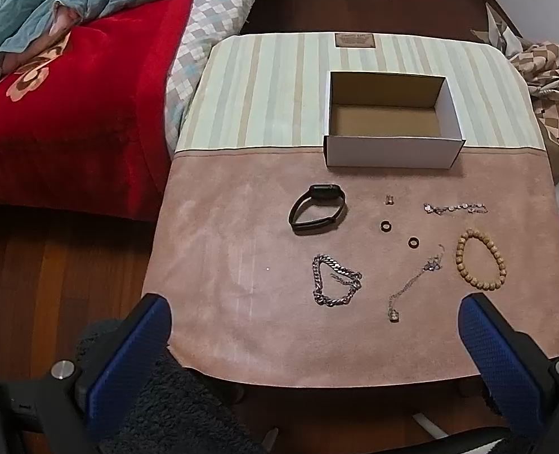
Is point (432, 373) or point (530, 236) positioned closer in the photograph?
point (432, 373)

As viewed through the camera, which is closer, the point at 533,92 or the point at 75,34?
the point at 75,34

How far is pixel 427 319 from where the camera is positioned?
14.81 inches

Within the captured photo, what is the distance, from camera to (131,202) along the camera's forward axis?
0.70 m

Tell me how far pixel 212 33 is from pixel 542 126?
84.8 cm

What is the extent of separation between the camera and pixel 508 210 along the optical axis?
0.41m

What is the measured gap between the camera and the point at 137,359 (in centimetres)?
8.9

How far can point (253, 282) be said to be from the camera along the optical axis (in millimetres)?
424

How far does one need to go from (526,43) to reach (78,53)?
1.38 m

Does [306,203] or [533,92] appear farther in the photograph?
[533,92]

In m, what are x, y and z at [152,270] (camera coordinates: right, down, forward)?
(-0.173, 0.062, 0.445)

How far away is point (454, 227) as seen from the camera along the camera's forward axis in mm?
414

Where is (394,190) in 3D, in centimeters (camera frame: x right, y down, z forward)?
(15.5, -4.8, 44.6)

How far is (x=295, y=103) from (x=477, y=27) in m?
1.31

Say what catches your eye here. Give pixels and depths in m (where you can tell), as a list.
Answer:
- table (228, 319): 0.409 m
- wooden bead bracelet (481, 269)
- silver chain bracelet (336, 281)
- bed (50, 54): 0.654 m
- dark fleece garment (211, 449): 0.293 m
- small charm (389, 199): 0.439 m

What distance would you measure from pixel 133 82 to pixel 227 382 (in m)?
0.49

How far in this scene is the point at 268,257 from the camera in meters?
0.43

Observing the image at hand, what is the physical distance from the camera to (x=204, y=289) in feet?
1.40
